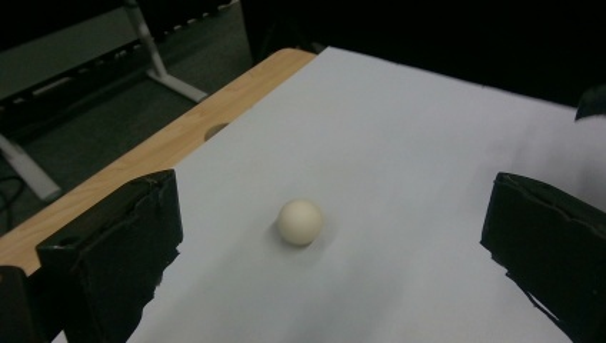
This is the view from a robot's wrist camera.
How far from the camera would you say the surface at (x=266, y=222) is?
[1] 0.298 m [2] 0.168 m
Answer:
1
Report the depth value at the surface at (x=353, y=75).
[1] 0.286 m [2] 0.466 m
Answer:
2
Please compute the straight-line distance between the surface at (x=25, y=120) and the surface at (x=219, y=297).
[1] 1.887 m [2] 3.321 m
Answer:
1
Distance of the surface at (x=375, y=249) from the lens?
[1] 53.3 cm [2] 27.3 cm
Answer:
2
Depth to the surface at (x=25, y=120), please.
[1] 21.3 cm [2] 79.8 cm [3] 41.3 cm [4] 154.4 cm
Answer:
4
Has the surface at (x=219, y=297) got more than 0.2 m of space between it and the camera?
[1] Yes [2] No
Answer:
1
